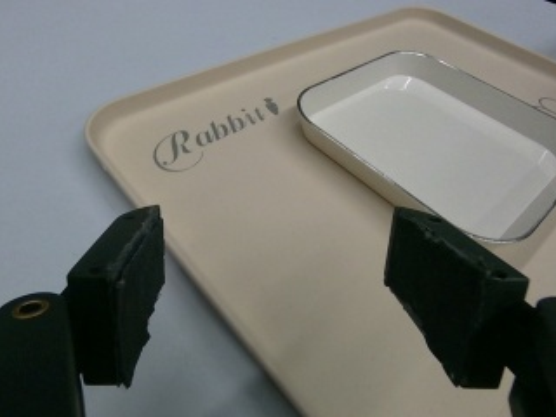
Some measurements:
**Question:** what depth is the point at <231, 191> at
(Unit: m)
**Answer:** The point at <231, 191> sits about 0.215 m away.

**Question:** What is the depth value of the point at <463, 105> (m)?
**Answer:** I'd estimate 0.314 m.

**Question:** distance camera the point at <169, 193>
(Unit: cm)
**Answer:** Approximately 20.7 cm.

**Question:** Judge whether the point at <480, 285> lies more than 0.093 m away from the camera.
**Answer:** no

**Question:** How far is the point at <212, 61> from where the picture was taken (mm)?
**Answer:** Close to 314 mm.

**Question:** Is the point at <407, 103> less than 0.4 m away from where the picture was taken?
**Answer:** yes

